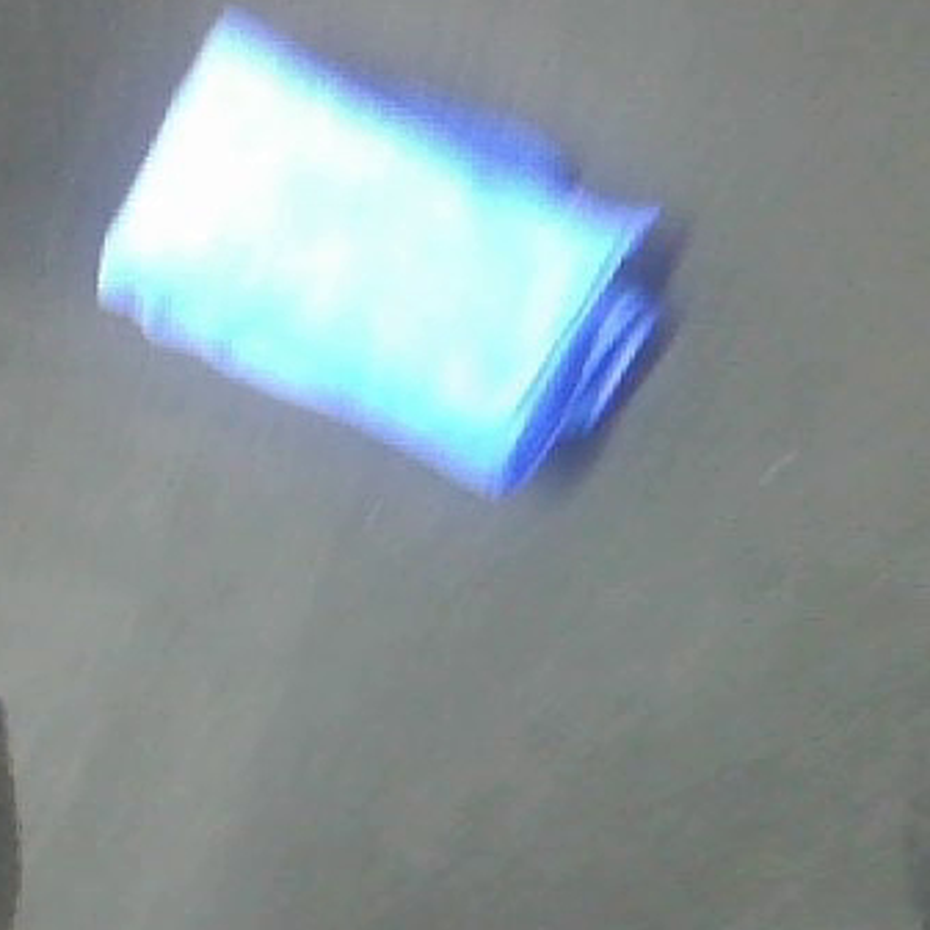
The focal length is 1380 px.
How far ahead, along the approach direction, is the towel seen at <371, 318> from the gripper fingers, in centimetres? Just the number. 36.4
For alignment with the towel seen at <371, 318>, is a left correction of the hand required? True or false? True
